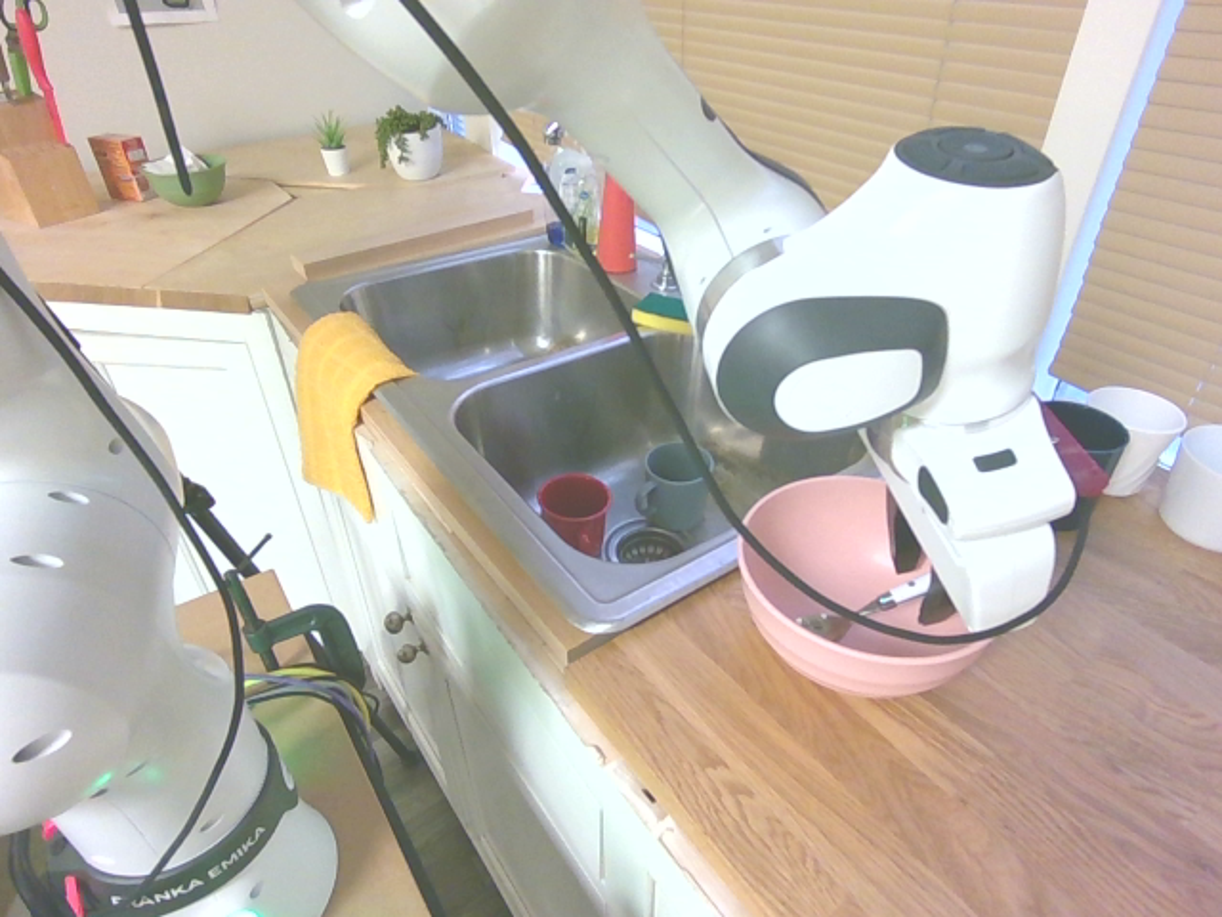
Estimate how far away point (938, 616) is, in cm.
52.9
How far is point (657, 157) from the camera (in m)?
0.396
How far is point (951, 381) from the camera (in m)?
0.380
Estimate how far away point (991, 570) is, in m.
0.399
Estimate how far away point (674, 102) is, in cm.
37.6
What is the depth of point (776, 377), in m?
0.349
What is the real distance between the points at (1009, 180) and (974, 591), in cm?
21.1
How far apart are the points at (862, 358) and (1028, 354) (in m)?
0.104
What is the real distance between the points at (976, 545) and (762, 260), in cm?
18.9
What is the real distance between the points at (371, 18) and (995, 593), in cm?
39.2
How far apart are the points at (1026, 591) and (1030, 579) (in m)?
0.008
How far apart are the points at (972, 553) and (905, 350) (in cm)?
12.7
